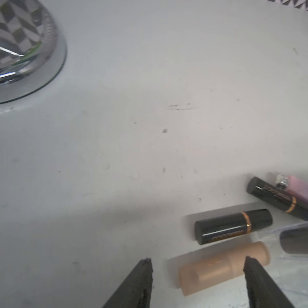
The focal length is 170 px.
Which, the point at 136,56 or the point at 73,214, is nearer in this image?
the point at 73,214

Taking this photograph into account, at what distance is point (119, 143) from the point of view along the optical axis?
7.68 inches

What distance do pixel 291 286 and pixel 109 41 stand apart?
0.350 meters

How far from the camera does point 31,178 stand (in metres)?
0.174

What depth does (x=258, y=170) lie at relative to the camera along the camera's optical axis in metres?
0.195

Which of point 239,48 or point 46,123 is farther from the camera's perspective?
point 239,48

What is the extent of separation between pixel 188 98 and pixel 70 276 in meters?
0.213

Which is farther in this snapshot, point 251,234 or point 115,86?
point 115,86

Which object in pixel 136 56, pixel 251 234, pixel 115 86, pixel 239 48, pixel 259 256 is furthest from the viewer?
pixel 239 48

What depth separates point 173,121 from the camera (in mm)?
214

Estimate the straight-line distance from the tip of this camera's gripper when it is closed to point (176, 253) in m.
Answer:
0.068

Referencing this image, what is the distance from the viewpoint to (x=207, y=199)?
0.174 meters

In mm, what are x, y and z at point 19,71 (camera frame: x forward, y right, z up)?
(202, -122, 72)

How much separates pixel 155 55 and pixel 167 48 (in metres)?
0.027

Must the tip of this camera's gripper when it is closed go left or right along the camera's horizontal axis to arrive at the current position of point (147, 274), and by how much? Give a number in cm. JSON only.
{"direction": "left", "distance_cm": 2.4}

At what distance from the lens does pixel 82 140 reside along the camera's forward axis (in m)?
0.194

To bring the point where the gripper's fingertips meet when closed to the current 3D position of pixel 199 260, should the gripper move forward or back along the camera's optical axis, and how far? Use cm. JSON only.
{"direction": "forward", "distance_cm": 5.9}

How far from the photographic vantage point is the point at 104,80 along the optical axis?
0.230m

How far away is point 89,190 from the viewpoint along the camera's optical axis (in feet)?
0.564

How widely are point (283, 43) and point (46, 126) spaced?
446mm

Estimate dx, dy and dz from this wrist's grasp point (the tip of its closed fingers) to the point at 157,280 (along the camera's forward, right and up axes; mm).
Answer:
(53, -18, -43)

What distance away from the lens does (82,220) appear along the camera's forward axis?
0.161m

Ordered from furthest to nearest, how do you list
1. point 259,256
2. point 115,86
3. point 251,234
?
point 115,86
point 251,234
point 259,256

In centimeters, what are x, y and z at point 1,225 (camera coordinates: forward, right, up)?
(15.7, -11.3, -5.2)

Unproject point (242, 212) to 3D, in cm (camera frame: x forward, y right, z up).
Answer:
(15.9, 9.1, -5.6)

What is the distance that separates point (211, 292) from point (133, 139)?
15.9 centimetres

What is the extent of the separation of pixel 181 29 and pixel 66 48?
0.579 feet
